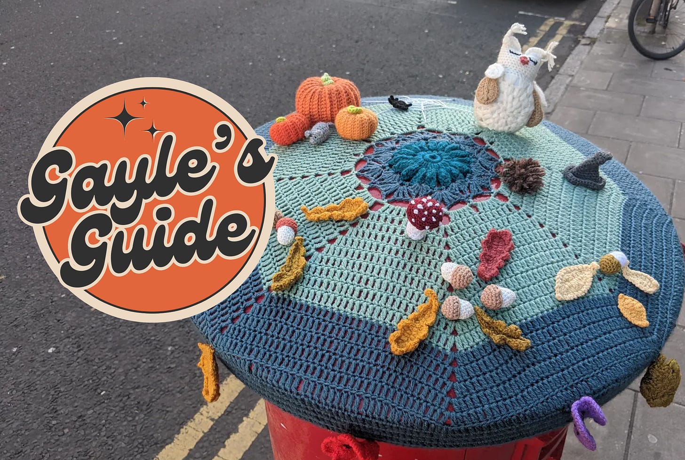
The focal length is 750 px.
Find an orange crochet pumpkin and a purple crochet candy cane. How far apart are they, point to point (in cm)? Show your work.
Orange crochet pumpkin: at (325, 97), depth ≈ 97.4 cm
Purple crochet candy cane: at (581, 414), depth ≈ 72.9 cm
Gap in the image plane ≈ 43.7 cm
Depth gap = 97.4 − 72.9 = 24.5 cm
Straight-line distance = √(gap in the image plane² + depth gap²) = √(43.7² + 24.5²) = 50.1 cm
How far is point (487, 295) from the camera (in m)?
0.76
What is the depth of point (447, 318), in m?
0.76
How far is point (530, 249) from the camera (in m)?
0.81
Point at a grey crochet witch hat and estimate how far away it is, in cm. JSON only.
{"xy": [588, 172], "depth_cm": 88.9}
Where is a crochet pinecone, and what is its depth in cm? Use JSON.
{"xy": [522, 175], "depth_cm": 85.8}
